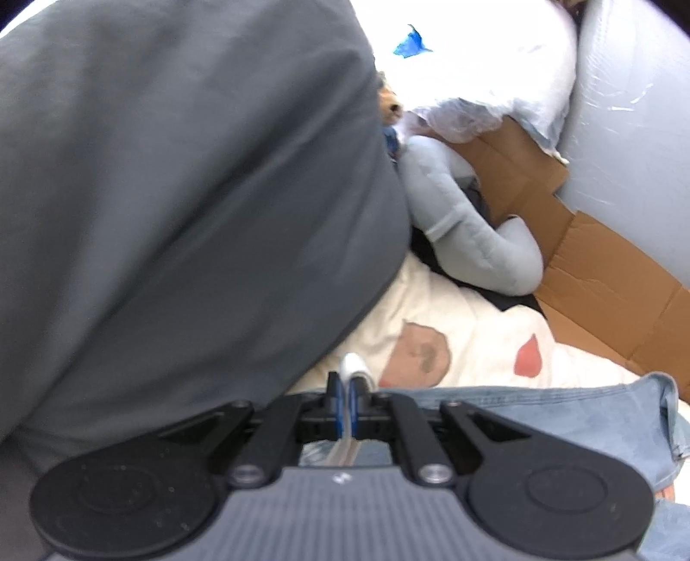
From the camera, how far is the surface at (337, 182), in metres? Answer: Approx. 0.276 metres.
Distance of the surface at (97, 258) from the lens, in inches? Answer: Approx. 5.3 inches.
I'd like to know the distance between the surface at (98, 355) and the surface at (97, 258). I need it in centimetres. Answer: Approx. 5.9 centimetres.
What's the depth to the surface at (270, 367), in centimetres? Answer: Approx. 28.5 centimetres.
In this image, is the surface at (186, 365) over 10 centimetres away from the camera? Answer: Yep.
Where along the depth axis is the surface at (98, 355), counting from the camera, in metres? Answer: Approx. 0.148 metres.
